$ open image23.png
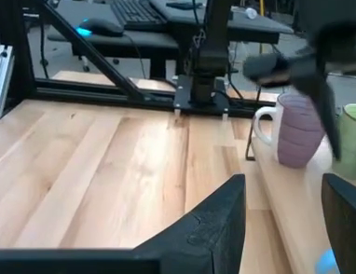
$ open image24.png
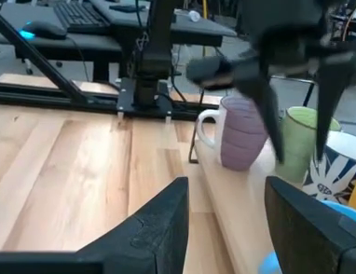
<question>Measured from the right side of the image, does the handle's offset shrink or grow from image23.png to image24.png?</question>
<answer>Grow</answer>
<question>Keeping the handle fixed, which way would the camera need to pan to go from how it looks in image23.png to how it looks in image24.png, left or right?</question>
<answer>Right</answer>
